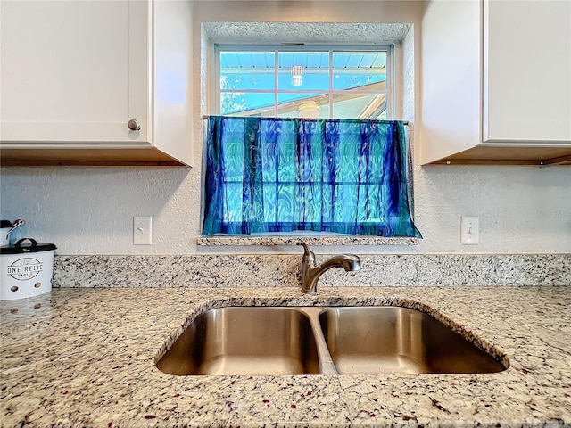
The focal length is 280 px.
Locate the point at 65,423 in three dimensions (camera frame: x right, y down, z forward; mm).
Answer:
(-322, 307, 404)

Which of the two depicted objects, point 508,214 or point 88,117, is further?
point 508,214

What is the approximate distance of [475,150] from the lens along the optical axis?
2.90 ft

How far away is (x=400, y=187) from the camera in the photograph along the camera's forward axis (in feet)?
3.80

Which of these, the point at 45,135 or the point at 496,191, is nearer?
the point at 45,135

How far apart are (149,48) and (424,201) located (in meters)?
1.10

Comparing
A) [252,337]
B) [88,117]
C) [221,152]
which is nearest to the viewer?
[88,117]

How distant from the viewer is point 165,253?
1.10 m

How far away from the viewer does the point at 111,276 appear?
1071 mm

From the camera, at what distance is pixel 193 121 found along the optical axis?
113cm

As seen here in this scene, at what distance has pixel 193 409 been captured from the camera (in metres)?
0.43

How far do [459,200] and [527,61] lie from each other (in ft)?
1.69

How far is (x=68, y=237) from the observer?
1.08 m

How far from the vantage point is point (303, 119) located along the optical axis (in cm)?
117

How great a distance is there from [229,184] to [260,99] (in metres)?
0.44

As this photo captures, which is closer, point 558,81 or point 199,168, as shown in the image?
point 558,81

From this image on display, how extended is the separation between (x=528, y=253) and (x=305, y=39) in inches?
51.6

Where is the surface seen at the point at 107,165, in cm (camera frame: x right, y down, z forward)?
(-69, -19, 106)

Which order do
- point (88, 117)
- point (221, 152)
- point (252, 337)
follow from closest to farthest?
point (88, 117)
point (252, 337)
point (221, 152)

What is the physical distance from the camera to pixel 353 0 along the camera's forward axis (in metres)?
1.12

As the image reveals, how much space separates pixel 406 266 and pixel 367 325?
30cm

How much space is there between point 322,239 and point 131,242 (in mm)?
758

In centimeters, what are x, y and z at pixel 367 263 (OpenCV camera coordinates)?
(32, 20, 110)
